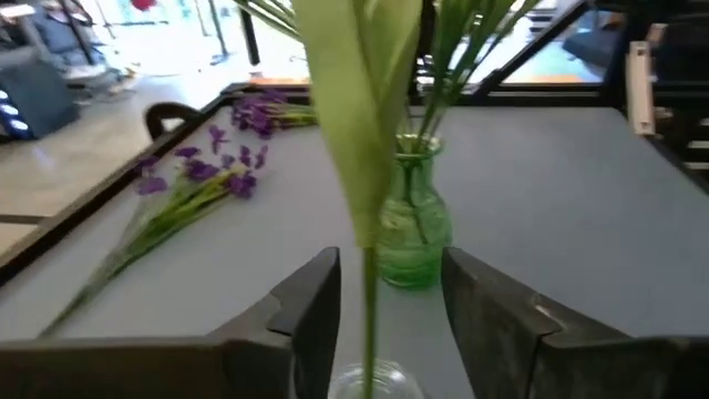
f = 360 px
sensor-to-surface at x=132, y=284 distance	0.340 m.
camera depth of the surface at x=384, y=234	0.290 m.
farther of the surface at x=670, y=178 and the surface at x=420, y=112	The surface at x=420, y=112.
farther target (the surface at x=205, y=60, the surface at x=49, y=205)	The surface at x=205, y=60.
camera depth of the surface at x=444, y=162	0.498 m.
